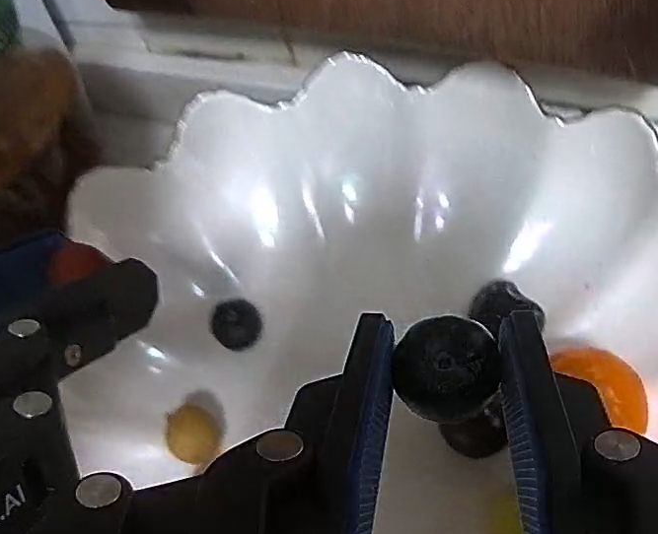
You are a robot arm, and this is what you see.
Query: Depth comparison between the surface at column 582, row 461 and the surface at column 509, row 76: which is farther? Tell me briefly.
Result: I think the surface at column 509, row 76.
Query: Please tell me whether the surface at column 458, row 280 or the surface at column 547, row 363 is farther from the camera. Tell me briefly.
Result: That would be the surface at column 458, row 280.
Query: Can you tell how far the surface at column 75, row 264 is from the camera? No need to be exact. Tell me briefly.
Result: 0.16m.
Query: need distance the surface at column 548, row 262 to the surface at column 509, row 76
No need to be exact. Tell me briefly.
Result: Approximately 0.08m.
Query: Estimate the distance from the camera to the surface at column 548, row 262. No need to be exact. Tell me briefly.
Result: Around 0.24m.
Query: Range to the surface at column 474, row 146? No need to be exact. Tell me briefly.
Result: Around 0.24m.
